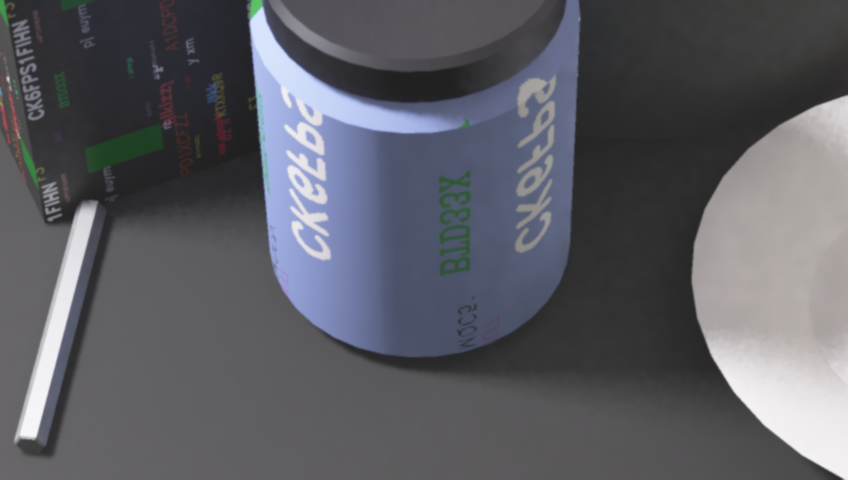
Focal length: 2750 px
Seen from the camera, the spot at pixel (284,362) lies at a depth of 732 millimetres.
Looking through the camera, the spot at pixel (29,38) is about 709 millimetres away.
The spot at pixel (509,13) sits 654 millimetres from the camera.
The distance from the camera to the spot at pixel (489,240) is 695 millimetres.
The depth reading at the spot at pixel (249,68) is 753 millimetres.
